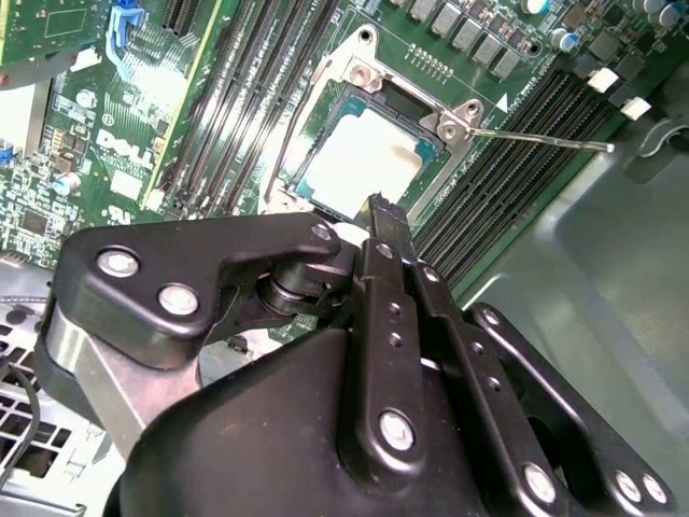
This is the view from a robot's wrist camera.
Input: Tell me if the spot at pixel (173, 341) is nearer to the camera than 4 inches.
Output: Yes.
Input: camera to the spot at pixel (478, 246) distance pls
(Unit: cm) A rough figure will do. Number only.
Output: 22
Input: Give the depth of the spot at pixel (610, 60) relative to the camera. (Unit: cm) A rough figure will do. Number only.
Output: 17
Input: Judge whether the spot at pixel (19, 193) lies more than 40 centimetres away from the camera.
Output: No.
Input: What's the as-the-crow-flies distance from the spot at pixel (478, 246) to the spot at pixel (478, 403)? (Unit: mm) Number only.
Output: 155
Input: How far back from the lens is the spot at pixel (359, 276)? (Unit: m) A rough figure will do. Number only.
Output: 0.11
